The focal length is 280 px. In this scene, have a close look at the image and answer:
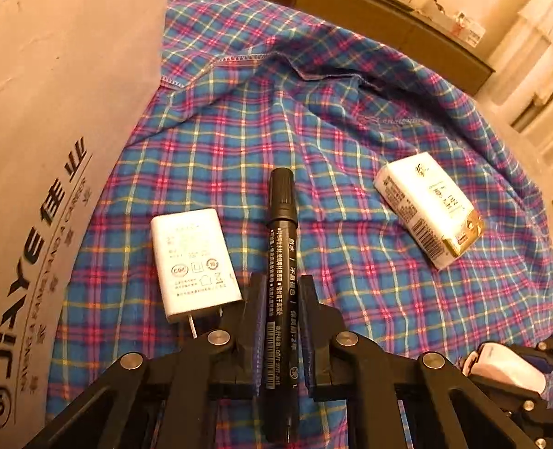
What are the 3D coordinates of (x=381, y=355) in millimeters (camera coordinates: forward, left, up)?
(71, -30, -38)

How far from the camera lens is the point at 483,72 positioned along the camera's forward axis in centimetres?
110.5

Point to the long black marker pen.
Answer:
(280, 268)

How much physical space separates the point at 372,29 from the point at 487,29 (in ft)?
3.13

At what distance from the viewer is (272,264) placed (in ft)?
0.41

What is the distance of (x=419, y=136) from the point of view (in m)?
0.21

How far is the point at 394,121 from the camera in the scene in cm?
22.0

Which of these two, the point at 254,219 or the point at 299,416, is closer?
the point at 299,416

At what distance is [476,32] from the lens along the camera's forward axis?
110.3 cm

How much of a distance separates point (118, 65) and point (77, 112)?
35mm

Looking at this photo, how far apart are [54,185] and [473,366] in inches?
9.07

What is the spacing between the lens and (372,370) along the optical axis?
0.07m

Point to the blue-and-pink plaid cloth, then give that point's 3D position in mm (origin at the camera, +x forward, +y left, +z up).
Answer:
[329,162], at (178, -34, 40)

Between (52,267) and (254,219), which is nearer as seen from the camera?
(52,267)

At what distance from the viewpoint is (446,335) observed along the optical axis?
0.14 m

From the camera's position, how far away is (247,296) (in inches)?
4.10

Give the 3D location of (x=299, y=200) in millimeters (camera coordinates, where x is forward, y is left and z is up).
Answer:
(155, -13, 13)

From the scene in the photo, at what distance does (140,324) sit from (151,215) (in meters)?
0.05

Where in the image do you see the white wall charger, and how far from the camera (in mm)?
(190, 259), 107 mm

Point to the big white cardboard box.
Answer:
[20, 144]

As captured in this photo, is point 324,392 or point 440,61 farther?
point 440,61
